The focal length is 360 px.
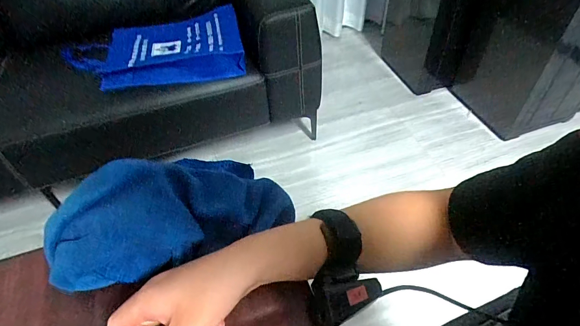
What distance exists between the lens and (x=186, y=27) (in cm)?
127.4

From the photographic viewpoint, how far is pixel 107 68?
4.275ft

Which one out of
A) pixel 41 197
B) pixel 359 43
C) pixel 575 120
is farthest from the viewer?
pixel 359 43

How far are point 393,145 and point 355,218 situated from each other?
1257 millimetres

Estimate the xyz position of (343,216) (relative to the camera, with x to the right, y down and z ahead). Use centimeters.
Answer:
(5.0, 5.0, 34.3)

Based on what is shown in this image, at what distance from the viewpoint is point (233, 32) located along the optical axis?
4.200 ft

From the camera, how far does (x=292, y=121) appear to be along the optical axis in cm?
160.8

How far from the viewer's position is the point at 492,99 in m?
1.46

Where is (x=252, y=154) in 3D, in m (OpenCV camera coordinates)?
(-0.154, -0.033, 1.477)

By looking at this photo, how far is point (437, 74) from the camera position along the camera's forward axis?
4.213ft

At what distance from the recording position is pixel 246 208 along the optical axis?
1.183 ft

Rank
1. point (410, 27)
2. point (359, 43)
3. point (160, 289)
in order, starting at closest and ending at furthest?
point (160, 289), point (410, 27), point (359, 43)

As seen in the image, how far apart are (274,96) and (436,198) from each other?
1.14m

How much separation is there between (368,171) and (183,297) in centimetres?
122.7

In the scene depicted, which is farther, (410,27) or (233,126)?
(233,126)

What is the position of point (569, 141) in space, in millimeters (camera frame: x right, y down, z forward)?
(220, -17, 286)

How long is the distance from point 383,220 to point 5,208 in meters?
1.60

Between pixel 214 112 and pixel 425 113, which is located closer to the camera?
pixel 214 112

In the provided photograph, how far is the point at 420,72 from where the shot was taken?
1.26m

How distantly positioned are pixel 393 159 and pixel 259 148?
0.57m

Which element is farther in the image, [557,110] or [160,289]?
[557,110]

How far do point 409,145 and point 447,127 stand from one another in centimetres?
19.1

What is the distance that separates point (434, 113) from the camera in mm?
1667
